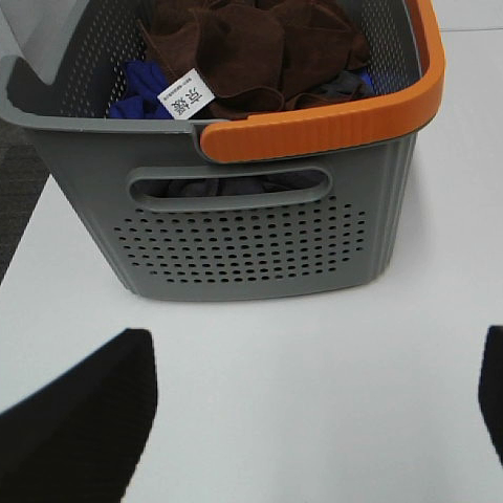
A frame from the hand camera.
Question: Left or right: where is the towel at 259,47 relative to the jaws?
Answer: left

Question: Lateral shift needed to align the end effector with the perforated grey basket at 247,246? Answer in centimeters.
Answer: 4.5 cm to the left

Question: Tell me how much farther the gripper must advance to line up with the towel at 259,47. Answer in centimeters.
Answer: 38.5 cm

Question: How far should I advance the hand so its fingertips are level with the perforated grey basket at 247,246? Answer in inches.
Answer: 9.0 in

